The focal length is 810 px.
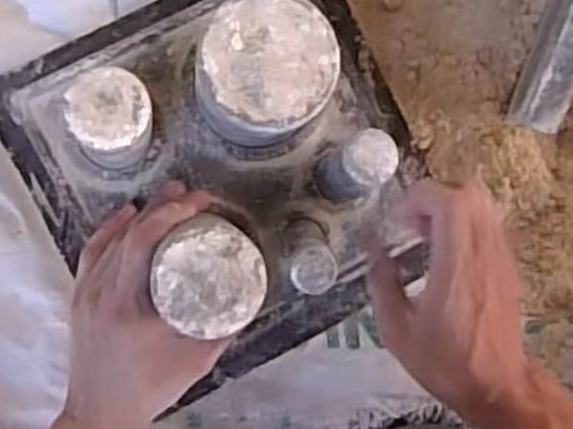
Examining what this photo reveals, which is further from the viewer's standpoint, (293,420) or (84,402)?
(293,420)

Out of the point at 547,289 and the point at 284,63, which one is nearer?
the point at 284,63

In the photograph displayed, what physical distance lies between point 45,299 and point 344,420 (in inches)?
8.23

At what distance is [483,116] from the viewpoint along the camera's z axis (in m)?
0.537

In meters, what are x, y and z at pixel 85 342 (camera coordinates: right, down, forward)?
(-0.114, 0.073, 0.465)

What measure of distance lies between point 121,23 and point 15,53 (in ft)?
0.238

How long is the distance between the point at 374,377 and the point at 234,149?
179 millimetres

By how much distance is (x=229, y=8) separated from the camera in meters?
0.419

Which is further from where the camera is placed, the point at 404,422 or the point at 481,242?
the point at 404,422

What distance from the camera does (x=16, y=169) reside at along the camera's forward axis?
1.681 ft

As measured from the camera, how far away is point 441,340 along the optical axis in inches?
16.88

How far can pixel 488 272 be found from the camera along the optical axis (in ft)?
1.403

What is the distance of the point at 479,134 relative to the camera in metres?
0.537

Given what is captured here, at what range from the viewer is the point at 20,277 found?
20.43 inches

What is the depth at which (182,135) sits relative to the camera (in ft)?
1.662

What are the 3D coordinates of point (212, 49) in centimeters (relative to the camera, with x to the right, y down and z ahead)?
(-3.8, -8.5, 41.7)

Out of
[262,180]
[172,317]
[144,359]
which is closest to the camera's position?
[172,317]

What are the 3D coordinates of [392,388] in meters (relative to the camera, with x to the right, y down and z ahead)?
(0.071, 0.117, 0.543)

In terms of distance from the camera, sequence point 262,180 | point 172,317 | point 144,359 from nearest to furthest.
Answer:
1. point 172,317
2. point 144,359
3. point 262,180

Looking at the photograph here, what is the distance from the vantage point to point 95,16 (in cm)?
53.1

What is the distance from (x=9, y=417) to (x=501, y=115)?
371 mm

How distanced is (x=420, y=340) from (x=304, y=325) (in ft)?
0.372

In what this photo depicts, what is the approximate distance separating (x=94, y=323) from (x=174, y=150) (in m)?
0.117
